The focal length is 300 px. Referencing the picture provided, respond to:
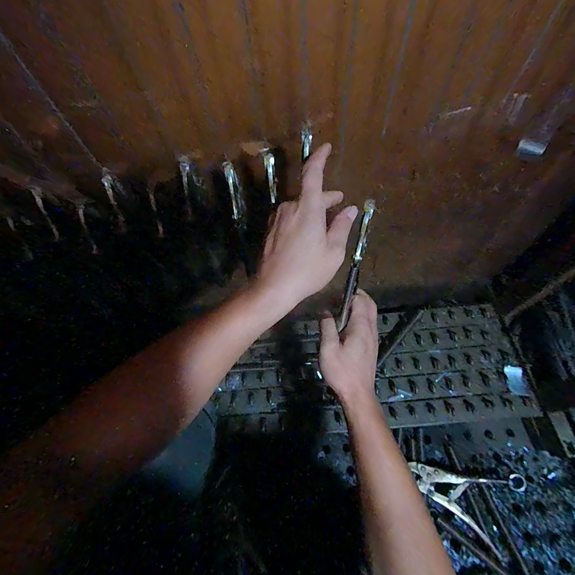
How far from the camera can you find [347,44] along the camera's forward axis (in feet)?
1.38

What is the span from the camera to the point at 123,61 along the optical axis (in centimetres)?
22.0

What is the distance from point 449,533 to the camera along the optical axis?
64.8cm

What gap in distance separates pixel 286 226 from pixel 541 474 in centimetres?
86.2

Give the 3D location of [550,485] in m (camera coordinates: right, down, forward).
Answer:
(0.595, 0.448, 0.669)

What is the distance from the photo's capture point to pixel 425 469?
678mm

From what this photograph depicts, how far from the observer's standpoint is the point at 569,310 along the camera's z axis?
2.254 ft

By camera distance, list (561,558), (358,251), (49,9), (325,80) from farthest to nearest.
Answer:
(561,558)
(325,80)
(358,251)
(49,9)

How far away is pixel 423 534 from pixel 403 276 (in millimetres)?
585

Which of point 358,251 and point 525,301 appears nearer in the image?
point 358,251

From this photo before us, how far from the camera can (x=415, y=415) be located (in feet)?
2.29

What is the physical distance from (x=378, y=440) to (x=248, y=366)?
1.510 ft

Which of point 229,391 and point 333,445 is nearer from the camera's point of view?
point 333,445

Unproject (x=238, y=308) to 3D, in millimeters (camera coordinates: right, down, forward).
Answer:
(-45, 20, 274)

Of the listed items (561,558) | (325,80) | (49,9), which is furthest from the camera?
(561,558)

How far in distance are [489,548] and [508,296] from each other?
564 millimetres

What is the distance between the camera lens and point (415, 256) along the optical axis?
0.77 meters

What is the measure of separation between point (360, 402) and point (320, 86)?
1.471ft

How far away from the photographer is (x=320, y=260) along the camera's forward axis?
0.28 meters

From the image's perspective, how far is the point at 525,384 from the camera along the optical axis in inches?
27.48

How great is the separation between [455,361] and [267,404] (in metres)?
0.48

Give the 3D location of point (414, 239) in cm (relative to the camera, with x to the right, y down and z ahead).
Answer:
(32.5, -12.1, 75.6)

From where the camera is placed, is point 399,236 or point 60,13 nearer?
point 60,13
